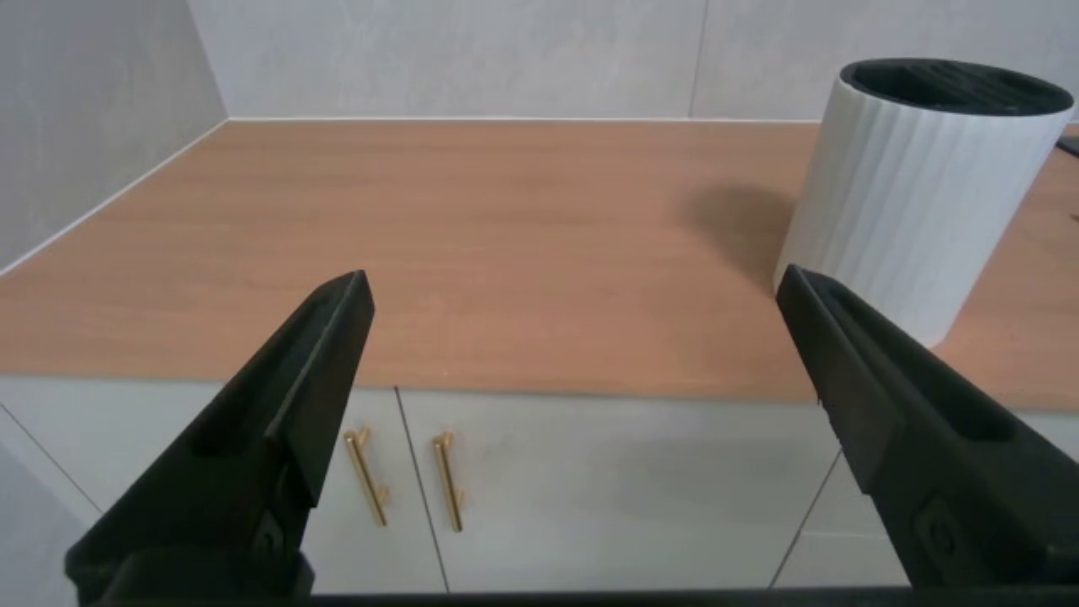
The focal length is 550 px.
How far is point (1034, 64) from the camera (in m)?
0.80
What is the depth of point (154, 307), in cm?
51.1
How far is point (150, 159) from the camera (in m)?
0.76
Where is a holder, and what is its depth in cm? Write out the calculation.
Pixel: (926, 191)
Endpoints: (818, 136), (1007, 222)
Size in pixels = √((1007 − 818)² + (222 − 136)²) = 208 px
Physical size ≈ 14.0 cm
Depth = focal length × physical size ÷ size in pixels = 550 × 14.0 ÷ 208 = 37.0 cm
